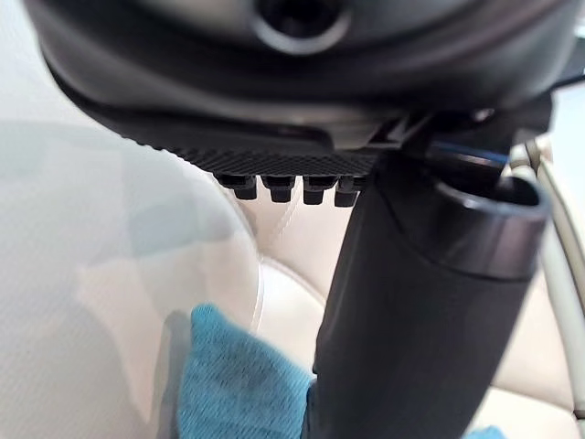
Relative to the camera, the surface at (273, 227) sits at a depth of 29 cm.
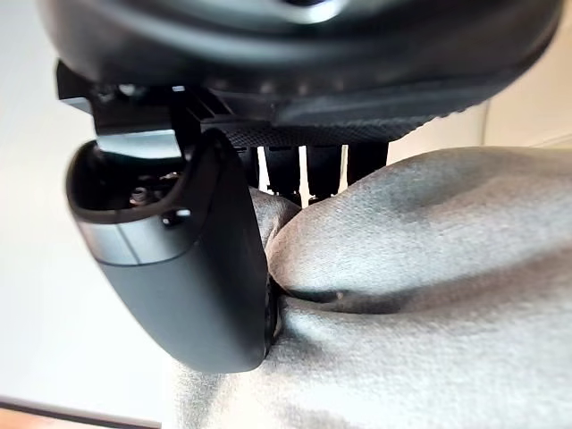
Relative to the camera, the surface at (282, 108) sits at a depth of 5 cm.
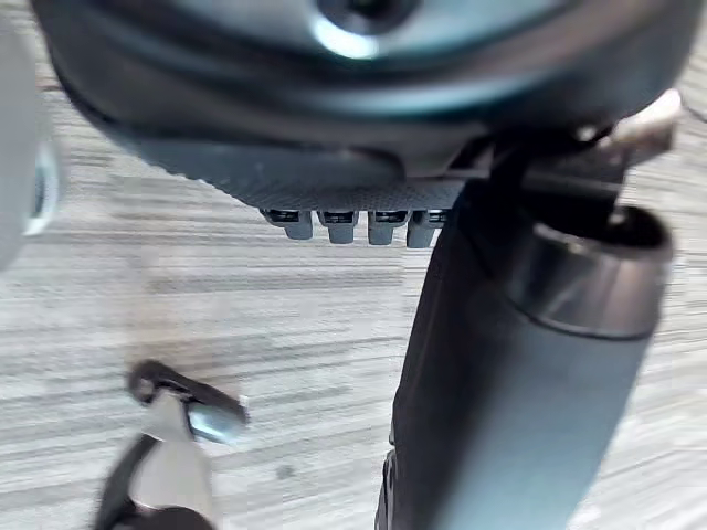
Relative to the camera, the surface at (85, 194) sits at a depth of 49 cm.
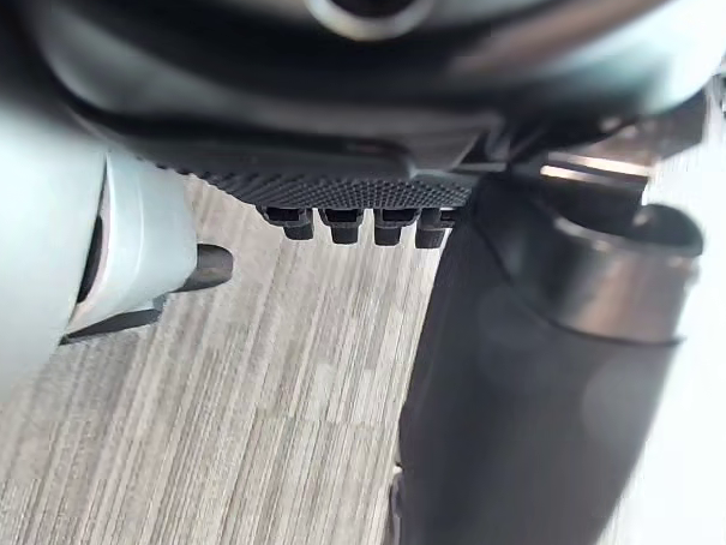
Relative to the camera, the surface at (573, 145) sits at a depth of 5 cm.
